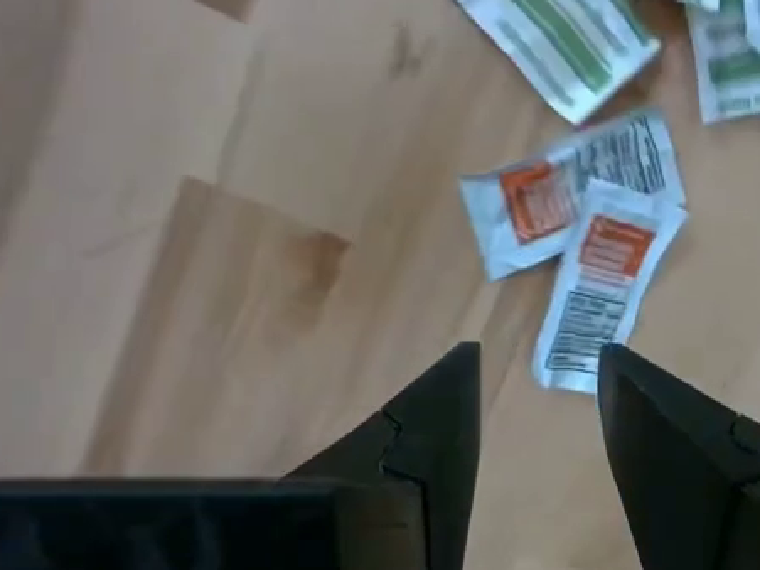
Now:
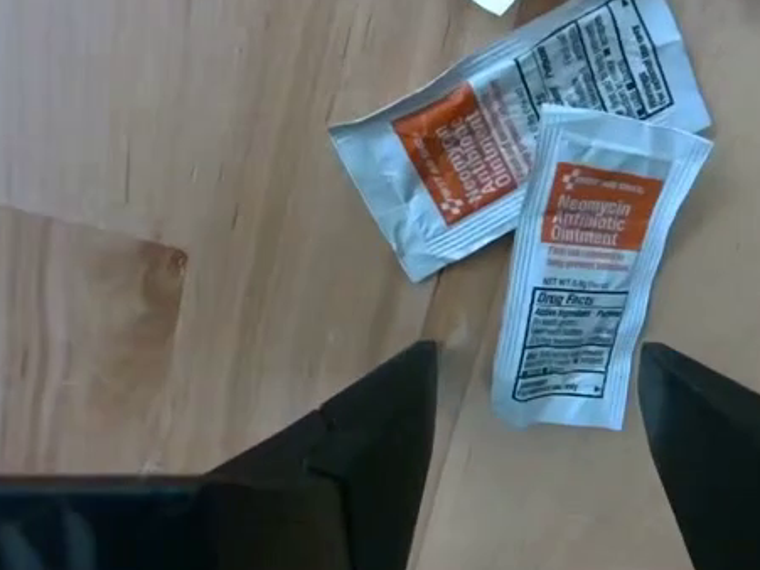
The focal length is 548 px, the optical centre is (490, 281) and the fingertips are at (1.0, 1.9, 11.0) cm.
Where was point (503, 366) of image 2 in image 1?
[543, 342]
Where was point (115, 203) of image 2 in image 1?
[311, 206]
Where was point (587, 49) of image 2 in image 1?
[617, 148]
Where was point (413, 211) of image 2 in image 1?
[500, 234]
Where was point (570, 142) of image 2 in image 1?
[603, 202]
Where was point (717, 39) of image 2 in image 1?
[693, 151]
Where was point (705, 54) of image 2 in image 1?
[686, 159]
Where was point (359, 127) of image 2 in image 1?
[478, 177]
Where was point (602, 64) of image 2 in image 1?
[625, 158]
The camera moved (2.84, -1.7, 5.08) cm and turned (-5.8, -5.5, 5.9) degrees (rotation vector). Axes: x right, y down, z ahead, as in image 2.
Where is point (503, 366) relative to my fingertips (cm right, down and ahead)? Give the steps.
Match in image 1: (543, 342)
Lens distortion: small
With the camera's turn undone = (543, 342) rotated by (5.8, 5.5, -5.9) degrees = (599, 278)
Shift in x = 599 − 503 = 96 px
Pixels from centre = 599 − 490 = 109 px
Depth = (focal length × move right − pixels from centre × move ahead) / shift = (548 × 2.84 − 109 × 5.08) / 96 = (1556.32 − 553.72) / 96 = 1002.6 / 96 = 10.4 cm
Right of the camera = (x − centre x) × depth / focal length = (503 − 490) × 10.4 / 548 = 0.2 cm
Down from the camera = (y − centre y) × depth / focal length = (366 − 281) × 10.4 / 548 = 1.6 cm
From the fingertips = (right, down, depth) − fingertips = (0.2, 1.6, 10.4) − (1.0, 1.9, 11.0) = (-0.8, -0.3, -0.6) cm
Between the fingers? yes
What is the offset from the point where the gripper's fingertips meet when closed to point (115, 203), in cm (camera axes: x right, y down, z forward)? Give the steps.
Match in image 1: (311, 206)
Lens distortion: small
With the camera's turn undone = (311, 206) rotated by (5.8, 5.5, -5.9) degrees = (356, 167)
Shift in x = 356 − 115 = 241 px
Pixels from centre = 356 − 490 = -134 px
Depth = (focal length × move right − pixels from centre × move ahead) / shift = (548 × 2.84 − (-134) × 5.08) / 241 = (1556.32 − (-680.72)) / 241 = 2237.04 / 241 = 9.3 cm
Right of the camera = (x − centre x) × depth / focal length = (115 − 490) × 9.3 / 548 = -6.4 cm
Down from the camera = (y − centre y) × depth / focal length = (203 − 281) × 9.3 / 548 = -1.3 cm
From the fingertips = (right, down, depth) − fingertips = (-6.4, -1.3, 9.3) − (1.0, 1.9, 11.0) = (-7.4, -3.2, -1.7) cm
Between the fingers? no
